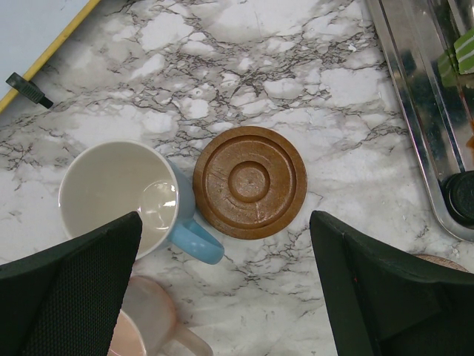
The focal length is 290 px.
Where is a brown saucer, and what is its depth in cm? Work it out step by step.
Location: (249, 179)
Edges: (199, 157), (300, 208)
Span in pixels = √((300 - 199)² + (208 - 157)²) = 113 px
Real span ≈ 10.9 cm
Depth = focal length · real span / span in pixels = 290 · 10.9 / 113 = 28.0 cm
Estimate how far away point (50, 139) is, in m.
0.31
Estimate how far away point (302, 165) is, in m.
0.28
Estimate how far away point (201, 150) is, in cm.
29.6
